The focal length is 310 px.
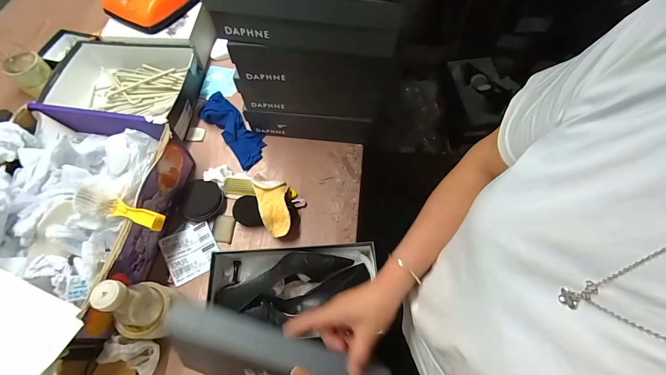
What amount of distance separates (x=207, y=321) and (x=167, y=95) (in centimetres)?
62.4

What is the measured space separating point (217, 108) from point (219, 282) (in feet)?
1.414

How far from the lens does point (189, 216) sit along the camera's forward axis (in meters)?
0.658

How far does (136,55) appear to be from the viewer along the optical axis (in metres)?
0.794

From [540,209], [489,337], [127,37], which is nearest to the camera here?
[540,209]

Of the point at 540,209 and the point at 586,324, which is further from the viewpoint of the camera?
the point at 540,209

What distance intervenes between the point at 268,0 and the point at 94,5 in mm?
977

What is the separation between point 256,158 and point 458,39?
36.16 inches

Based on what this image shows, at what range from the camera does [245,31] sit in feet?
1.617

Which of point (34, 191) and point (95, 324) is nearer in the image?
point (95, 324)

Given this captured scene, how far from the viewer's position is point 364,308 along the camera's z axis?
15.26 inches

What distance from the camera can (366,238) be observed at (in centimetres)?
166.4

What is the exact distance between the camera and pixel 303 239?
0.648m

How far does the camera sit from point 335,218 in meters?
0.677

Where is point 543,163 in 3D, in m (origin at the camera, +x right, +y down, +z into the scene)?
(0.165, -0.019, 0.242)

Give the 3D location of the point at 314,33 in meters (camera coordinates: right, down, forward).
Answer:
(-0.028, -0.236, 0.473)

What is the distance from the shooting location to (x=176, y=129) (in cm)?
73.6

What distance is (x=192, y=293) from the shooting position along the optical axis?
60.3 centimetres

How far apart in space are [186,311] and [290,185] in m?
0.354

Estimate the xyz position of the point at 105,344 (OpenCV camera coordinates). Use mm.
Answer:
(-381, 262, 516)

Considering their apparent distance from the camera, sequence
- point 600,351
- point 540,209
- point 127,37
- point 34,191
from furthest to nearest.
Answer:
1. point 127,37
2. point 34,191
3. point 540,209
4. point 600,351

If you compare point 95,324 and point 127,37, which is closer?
point 95,324

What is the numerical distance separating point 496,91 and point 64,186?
118.3 cm
